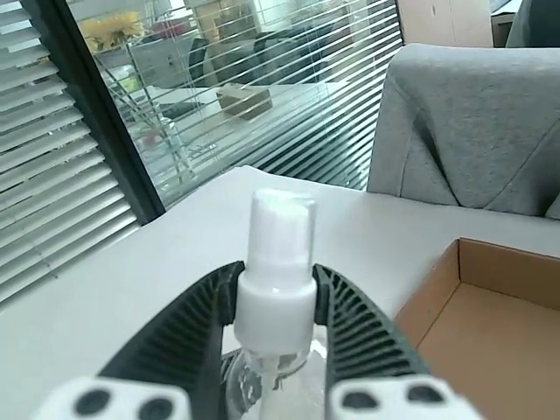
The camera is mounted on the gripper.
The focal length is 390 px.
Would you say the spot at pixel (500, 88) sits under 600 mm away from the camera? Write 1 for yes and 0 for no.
1
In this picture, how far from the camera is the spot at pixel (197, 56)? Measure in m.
0.713
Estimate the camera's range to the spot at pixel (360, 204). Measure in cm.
53.5
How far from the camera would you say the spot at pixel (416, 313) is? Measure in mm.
315
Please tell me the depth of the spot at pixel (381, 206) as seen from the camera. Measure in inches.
20.2
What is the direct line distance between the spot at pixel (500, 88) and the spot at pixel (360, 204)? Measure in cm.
25.0
